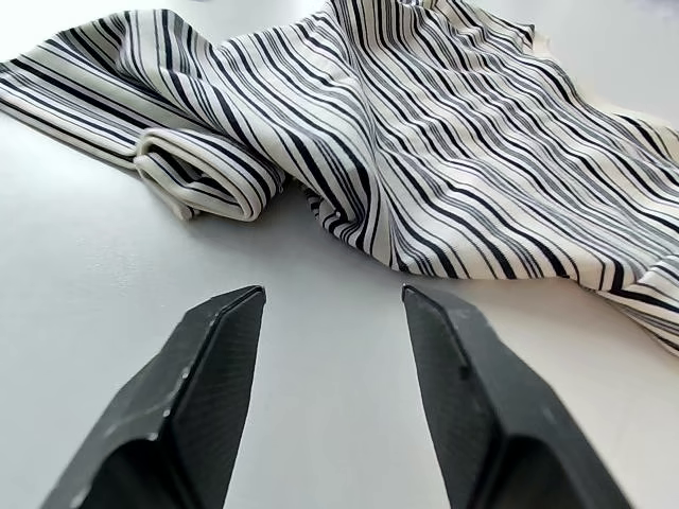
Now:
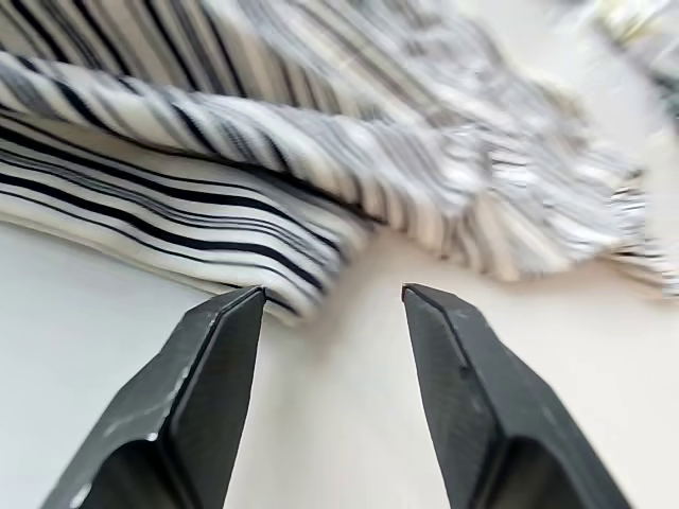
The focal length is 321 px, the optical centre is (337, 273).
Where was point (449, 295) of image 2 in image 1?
on the gripper
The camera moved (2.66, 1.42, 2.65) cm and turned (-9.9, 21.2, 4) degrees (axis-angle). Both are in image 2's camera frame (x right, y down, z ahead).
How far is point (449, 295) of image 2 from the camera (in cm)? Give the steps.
In image 1: it moves with the camera, so can't triangulate
Depth by eye ≈ 8.3 cm
